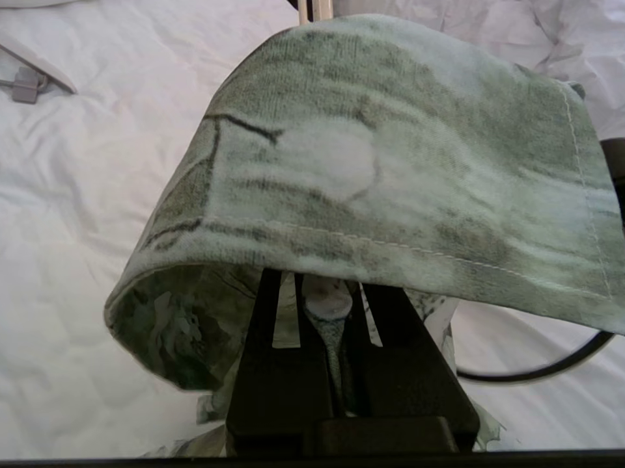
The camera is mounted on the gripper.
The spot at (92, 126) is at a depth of 52.5 centimeters.
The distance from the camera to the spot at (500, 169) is 10.1 centimeters.
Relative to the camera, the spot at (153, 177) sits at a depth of 48.7 centimeters.
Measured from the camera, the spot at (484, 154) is 10.0 centimeters away.
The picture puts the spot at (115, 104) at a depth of 55.7 centimeters.
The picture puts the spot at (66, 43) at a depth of 61.3 centimeters.
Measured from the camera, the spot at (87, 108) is 54.2 centimeters away.
